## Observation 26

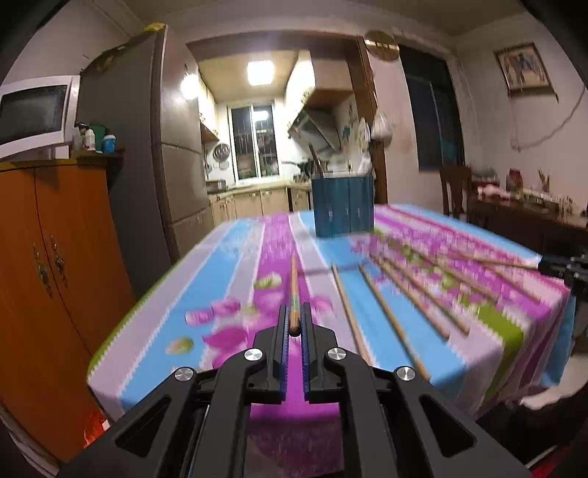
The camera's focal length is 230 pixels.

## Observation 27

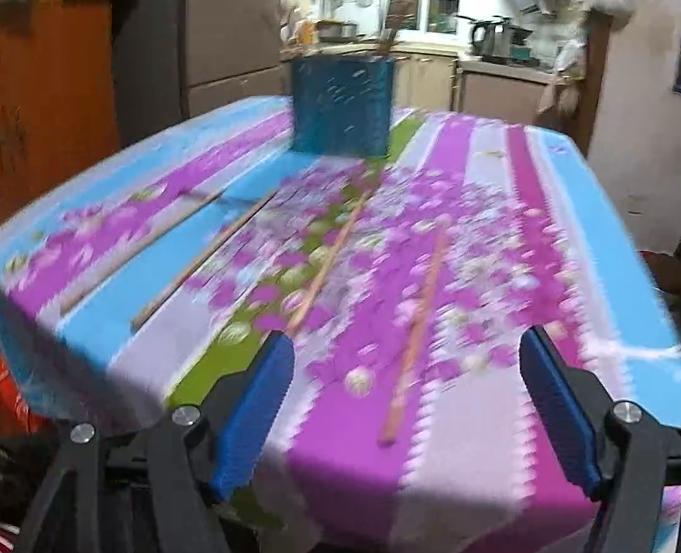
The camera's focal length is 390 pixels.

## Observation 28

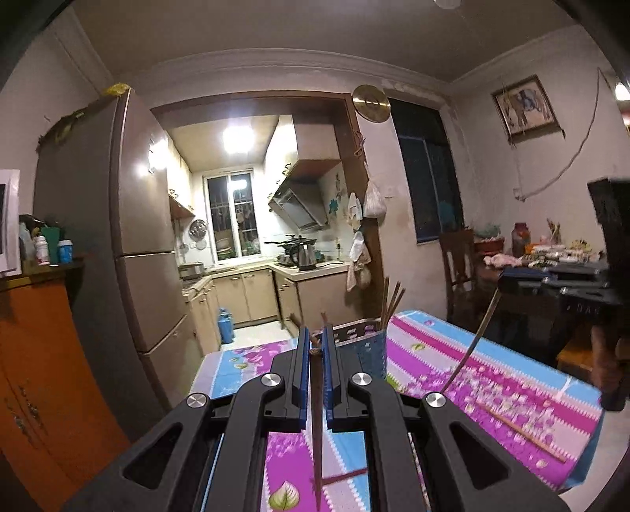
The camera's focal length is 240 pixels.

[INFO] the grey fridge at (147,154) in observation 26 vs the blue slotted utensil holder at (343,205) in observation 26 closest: the blue slotted utensil holder
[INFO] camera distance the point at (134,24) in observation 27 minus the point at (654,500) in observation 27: 86.2 cm
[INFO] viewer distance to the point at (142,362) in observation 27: 23.3 cm
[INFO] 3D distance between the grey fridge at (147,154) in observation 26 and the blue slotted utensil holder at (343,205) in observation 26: 83.3 cm
